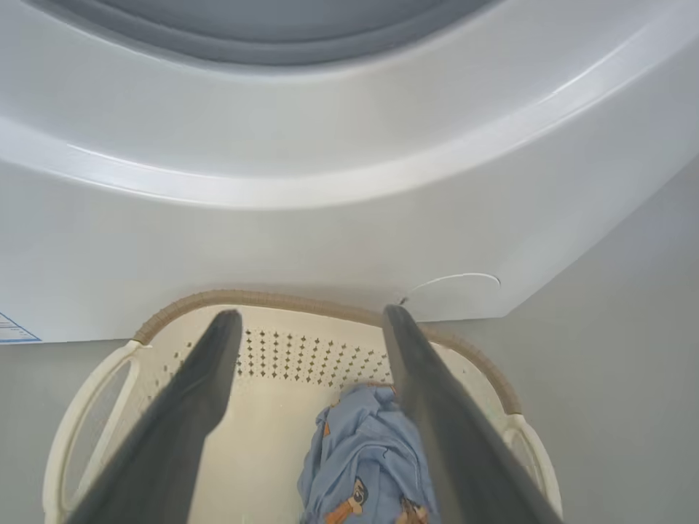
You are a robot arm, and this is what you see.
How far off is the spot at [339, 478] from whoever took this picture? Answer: I'd estimate 11.3 in.
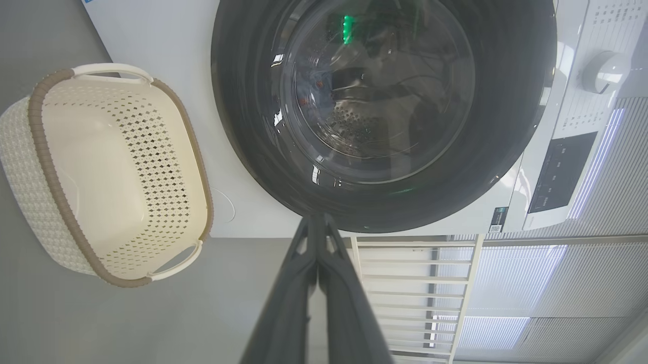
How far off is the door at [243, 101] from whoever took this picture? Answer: I'd estimate 15.5 in.
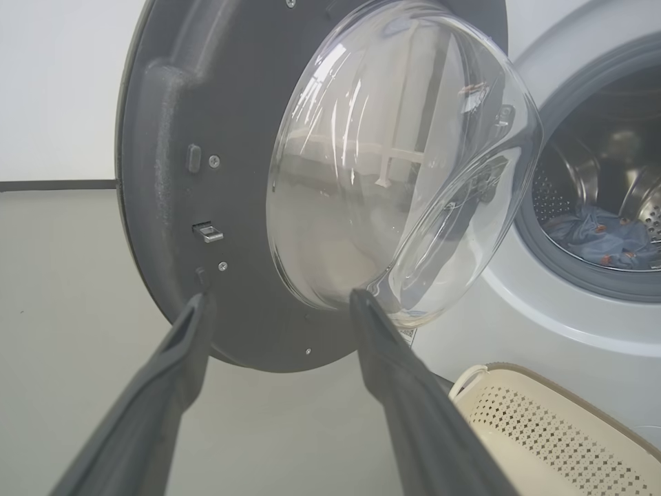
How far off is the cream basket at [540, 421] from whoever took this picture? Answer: I'd estimate 23.0 in.
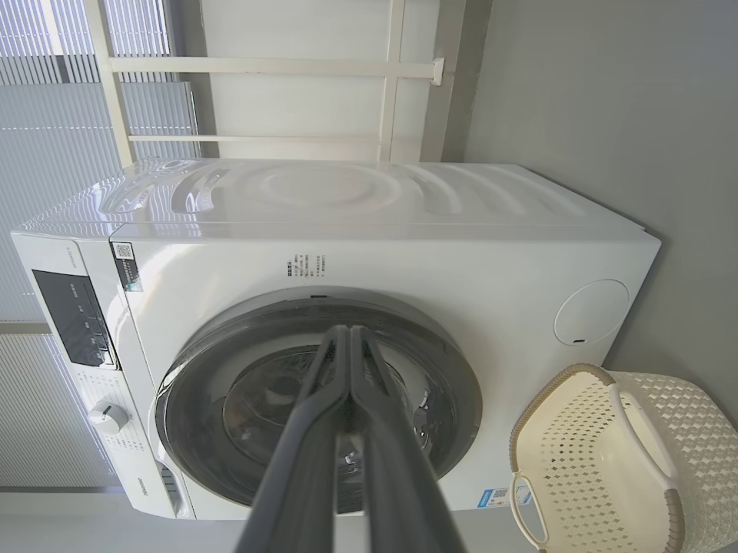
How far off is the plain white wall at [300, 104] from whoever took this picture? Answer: I'd estimate 44.6 in.
